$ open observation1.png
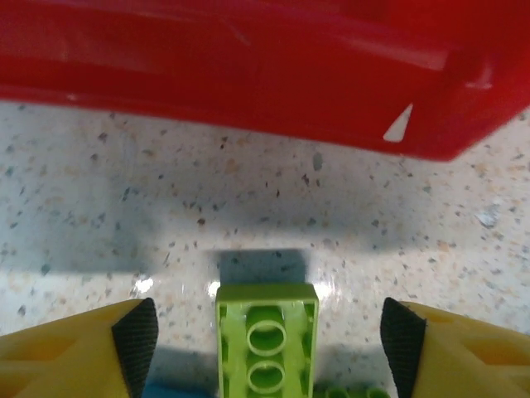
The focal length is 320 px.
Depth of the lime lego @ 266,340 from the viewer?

about 105 millimetres

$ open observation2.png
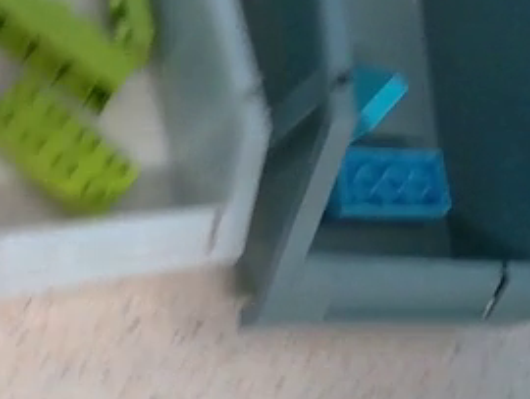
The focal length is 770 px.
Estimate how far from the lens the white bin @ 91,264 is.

about 300 millimetres

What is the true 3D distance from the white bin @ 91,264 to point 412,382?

about 184 millimetres

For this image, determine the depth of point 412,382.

about 389 millimetres

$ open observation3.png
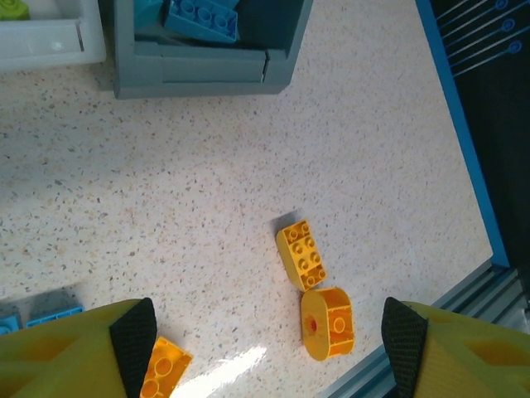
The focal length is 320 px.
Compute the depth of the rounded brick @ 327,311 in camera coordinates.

about 286 millimetres

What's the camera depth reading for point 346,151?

about 395 millimetres

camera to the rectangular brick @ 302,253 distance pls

about 308 millimetres

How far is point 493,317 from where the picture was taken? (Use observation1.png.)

about 122 millimetres

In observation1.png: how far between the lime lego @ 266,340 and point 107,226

about 63 millimetres

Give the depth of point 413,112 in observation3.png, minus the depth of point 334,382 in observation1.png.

360 millimetres

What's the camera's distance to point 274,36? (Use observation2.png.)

about 327 millimetres

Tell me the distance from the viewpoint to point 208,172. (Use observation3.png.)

about 296 millimetres

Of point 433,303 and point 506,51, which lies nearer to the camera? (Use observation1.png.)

point 506,51

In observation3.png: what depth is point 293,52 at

about 283 millimetres

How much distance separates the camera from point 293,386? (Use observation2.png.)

about 360 millimetres

